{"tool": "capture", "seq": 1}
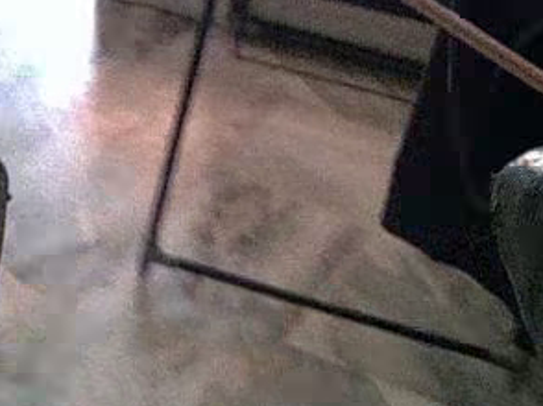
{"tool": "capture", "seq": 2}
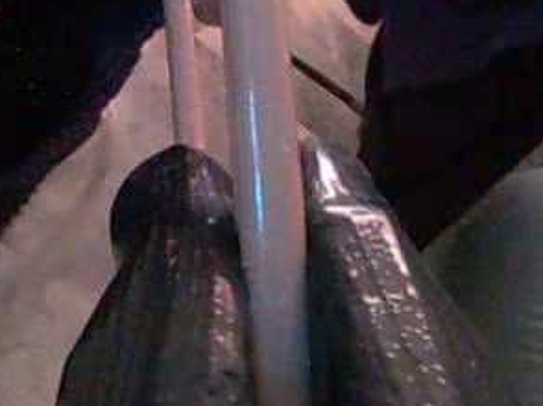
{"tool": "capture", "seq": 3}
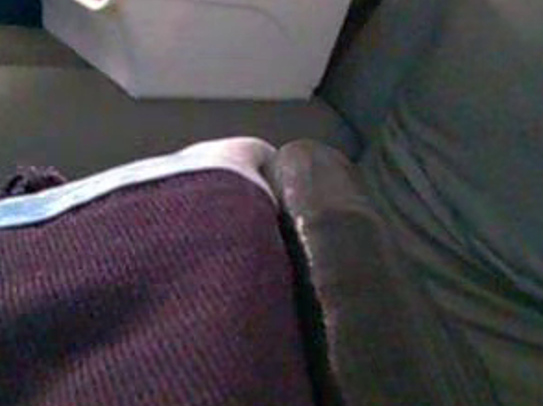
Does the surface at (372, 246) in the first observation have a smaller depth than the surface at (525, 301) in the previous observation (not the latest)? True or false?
false

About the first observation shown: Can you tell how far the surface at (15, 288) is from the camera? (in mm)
956mm

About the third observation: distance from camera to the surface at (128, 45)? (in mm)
784mm

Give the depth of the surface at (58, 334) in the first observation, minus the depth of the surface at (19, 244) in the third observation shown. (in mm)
854mm

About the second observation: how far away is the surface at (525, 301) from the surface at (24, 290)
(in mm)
522mm

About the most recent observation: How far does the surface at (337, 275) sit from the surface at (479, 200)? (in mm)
747mm

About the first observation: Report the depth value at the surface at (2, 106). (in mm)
1209mm

